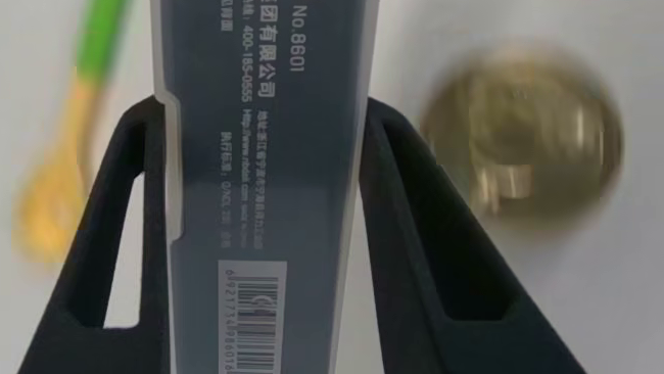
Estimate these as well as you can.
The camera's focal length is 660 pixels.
How far is the spot at pixel (104, 34) to the spot at pixel (590, 359), in centimetres? Answer in a sentence.
In the real scene, the spot at pixel (104, 34) and the spot at pixel (590, 359) are separated by 26.0 centimeters, point to point.
How far is the spot at pixel (110, 66) to the spot at pixel (661, 367), in centimetres? Answer in a sentence.
In the real scene, the spot at pixel (110, 66) and the spot at pixel (661, 367) are separated by 27.2 centimeters, point to point.
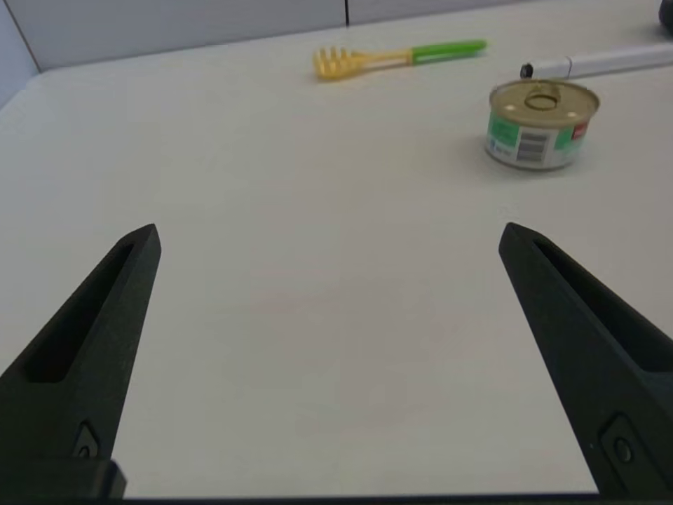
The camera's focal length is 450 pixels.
How far is the spot at pixel (509, 243) to the spot at pixel (303, 453), in centimetres? Answer in a sentence.
In the real scene, the spot at pixel (509, 243) and the spot at pixel (303, 453) are separated by 11.8 centimeters, point to point.
How far is the spot at pixel (37, 179) to the spot at pixel (330, 344), in centimetres? Answer in a sentence.
In the real scene, the spot at pixel (37, 179) and the spot at pixel (330, 344) are separated by 29.6 centimeters, point to point.
